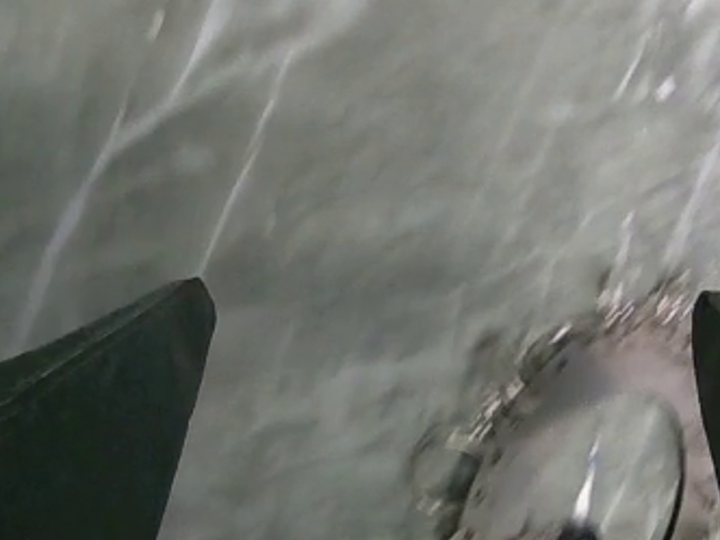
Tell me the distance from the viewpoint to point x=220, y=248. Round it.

From where the picture was taken, point x=220, y=248 is about 0.20 m away.

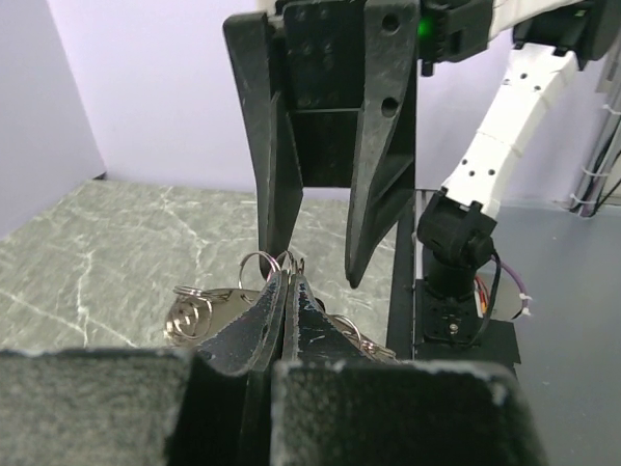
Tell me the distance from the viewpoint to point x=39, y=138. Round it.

From where the picture was taken, point x=39, y=138 is about 0.78 m away.

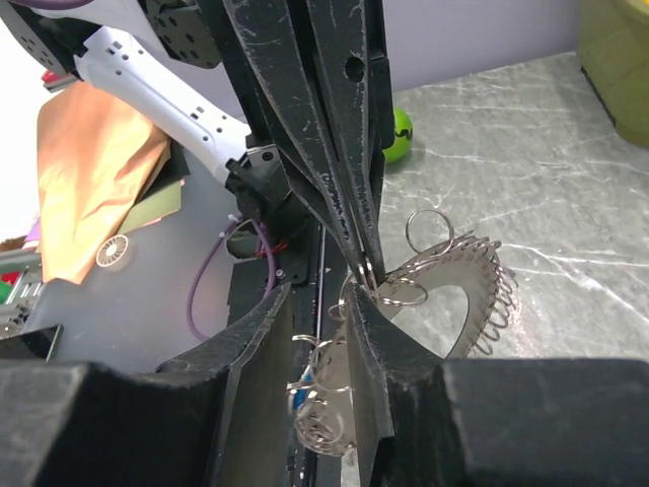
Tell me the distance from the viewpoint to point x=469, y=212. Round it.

From where the picture was taken, point x=469, y=212 is about 0.50 m away.

